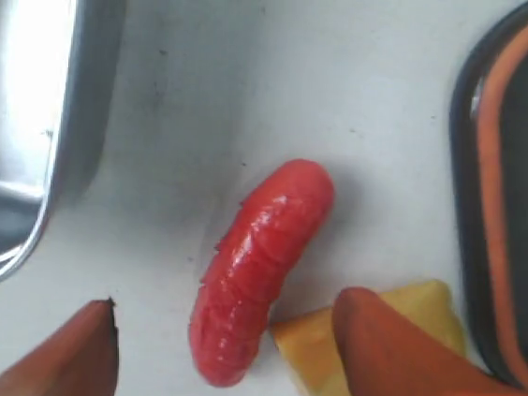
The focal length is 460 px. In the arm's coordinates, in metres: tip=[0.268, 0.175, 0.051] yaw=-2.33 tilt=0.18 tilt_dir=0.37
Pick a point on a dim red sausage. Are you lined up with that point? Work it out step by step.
Dim red sausage: pixel (283, 212)
Where the gripper would land: (248, 271)
Gap right in the image ≈ 0.011 m
Gap up in the image ≈ 0.020 m
Image right, in the arm's axes = (cos(yaw), sin(yaw)) = (cos(-2.33), sin(-2.33)) = (-0.688, -0.725)
Image up, in the arm's axes = (-sin(yaw), cos(yaw)) = (0.725, -0.688)
Move = gap right × image right + gap up × image up = 0.011 × (-0.688, -0.725) + 0.020 × (0.725, -0.688) = (0.007, -0.022) m
Goal = tip + move = (0.268, 0.175) + (0.007, -0.022) = (0.275, 0.153) m
Length of the move = √(0.007² + (-0.022)²) = 0.023 m
Lined up (within 0.02 m)? 0.023 ≥ 0.02, so no
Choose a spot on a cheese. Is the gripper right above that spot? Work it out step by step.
Cheese: pixel (304, 339)
Where the gripper would land: (248, 271)
Gap right in the image ≈ 0.021 m
Gap up in the image ≈ -0.027 m
Image right, in the arm's axes = (cos(yaw), sin(yaw)) = (cos(-2.33), sin(-2.33)) = (-0.688, -0.725)
Image up, in the arm's axes = (-sin(yaw), cos(yaw)) = (0.725, -0.688)
Move = gap right × image right + gap up × image up = 0.021 × (-0.688, -0.725) + (-0.027) × (0.725, -0.688) = (-0.034, 0.003) m
Goal = tip + move = (0.268, 0.175) + (-0.034, 0.003) = (0.234, 0.178) m
Length of the move = √((-0.034)² + 0.003²) = 0.034 m
Lined up (within 0.02 m)? 0.034 ≥ 0.02, so no
